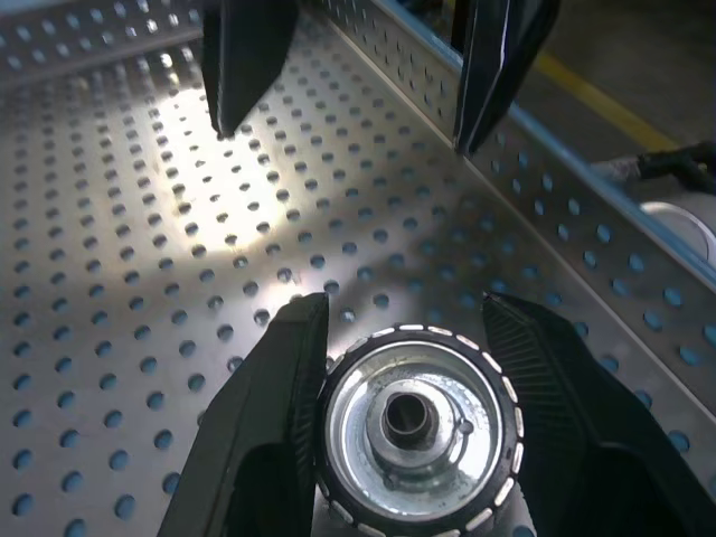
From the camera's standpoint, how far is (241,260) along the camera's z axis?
0.589 feet

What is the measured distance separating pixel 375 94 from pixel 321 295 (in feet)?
0.570

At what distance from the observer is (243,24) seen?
0.109 meters

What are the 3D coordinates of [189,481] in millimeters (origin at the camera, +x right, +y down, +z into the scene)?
(-23, 28, 58)

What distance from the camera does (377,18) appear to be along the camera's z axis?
253 mm

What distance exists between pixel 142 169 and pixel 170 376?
11.7 cm

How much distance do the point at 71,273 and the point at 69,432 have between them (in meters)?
0.070

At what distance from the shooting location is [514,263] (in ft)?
0.566

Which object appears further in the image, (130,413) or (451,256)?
(451,256)

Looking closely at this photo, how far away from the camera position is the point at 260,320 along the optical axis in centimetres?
16.4

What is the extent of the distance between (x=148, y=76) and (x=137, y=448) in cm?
22.3

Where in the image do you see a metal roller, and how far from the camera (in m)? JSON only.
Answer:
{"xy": [412, 423], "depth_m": 0.076}

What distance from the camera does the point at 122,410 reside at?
0.146 meters

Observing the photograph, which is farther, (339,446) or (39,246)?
(39,246)

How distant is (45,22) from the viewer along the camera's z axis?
275 mm

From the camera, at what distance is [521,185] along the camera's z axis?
7.25 inches

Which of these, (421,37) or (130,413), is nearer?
(130,413)

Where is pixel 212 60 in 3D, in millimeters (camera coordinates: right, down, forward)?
(-39, -56, 114)
